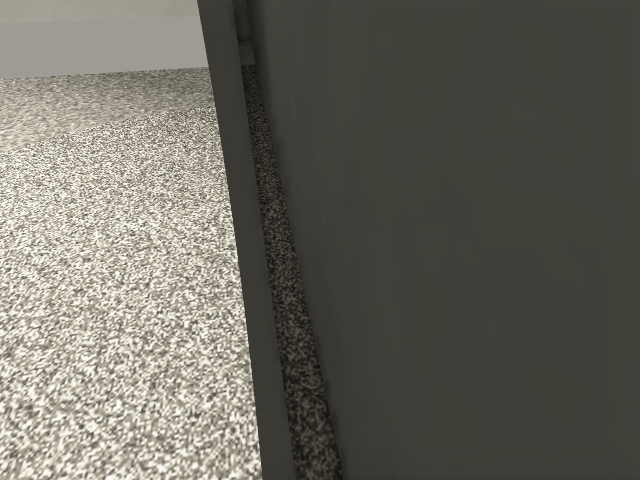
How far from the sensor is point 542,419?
0.143 meters

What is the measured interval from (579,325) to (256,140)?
173.4 centimetres

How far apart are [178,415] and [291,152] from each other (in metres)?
0.696

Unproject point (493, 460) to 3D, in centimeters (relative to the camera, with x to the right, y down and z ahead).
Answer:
(8.7, 11.1, 18.2)

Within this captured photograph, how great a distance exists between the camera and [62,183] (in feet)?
4.825

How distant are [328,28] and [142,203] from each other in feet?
3.998

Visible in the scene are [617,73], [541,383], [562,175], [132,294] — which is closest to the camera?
[617,73]

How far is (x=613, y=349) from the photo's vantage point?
108mm

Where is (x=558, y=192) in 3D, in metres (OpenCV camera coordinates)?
(0.080, -0.016, 0.121)

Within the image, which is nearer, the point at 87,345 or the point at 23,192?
the point at 87,345

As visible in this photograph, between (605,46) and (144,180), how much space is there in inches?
63.86

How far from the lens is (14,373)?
2.997 feet

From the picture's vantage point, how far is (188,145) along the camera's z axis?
66.55 inches

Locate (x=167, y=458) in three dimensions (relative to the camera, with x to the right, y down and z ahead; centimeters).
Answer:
(-33.3, 47.7, 78.6)

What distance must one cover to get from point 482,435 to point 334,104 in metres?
0.346

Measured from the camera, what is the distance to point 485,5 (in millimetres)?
143

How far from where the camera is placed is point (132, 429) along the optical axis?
82.6 centimetres

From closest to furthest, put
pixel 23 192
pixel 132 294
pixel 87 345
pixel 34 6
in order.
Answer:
pixel 87 345 < pixel 132 294 < pixel 23 192 < pixel 34 6

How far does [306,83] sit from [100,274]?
951 mm

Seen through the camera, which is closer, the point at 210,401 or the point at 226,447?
the point at 226,447

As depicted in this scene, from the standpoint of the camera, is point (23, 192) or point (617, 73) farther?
point (23, 192)

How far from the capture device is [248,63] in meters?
2.434

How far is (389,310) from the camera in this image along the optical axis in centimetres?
31.3
